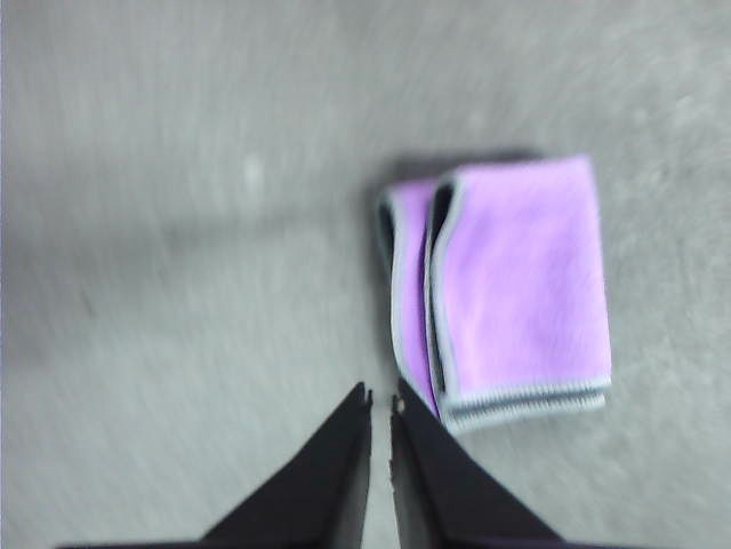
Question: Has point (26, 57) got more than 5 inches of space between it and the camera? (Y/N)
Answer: Y

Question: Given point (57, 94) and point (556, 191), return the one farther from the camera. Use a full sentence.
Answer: Ranking point (57, 94) and point (556, 191) by depth, the farther comes out as point (556, 191).

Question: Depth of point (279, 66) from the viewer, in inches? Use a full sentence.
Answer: The range from the camera to point (279, 66) is 9.7 inches.

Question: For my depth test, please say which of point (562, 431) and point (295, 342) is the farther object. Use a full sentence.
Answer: Comparing point (295, 342) and point (562, 431), the more distant object is point (562, 431).

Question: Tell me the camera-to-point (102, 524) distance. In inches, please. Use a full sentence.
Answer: Point (102, 524) is at a depth of 8.0 inches.

